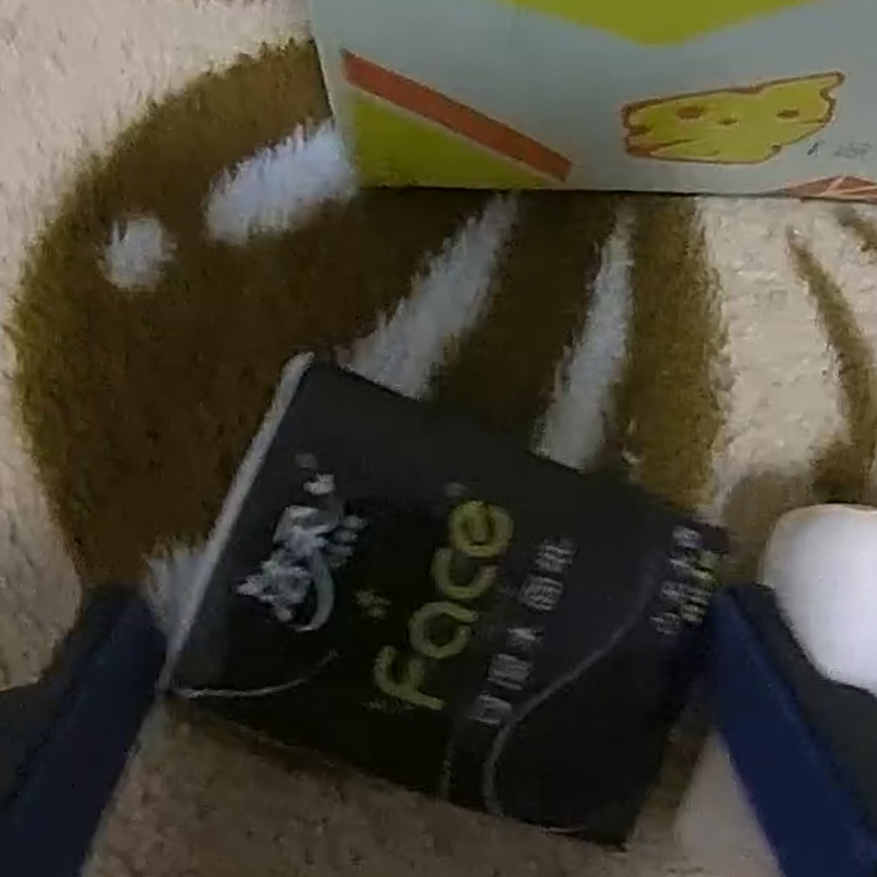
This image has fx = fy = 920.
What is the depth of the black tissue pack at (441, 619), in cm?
11.5
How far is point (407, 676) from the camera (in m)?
0.107
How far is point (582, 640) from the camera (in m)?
0.110
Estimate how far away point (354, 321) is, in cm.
13.6
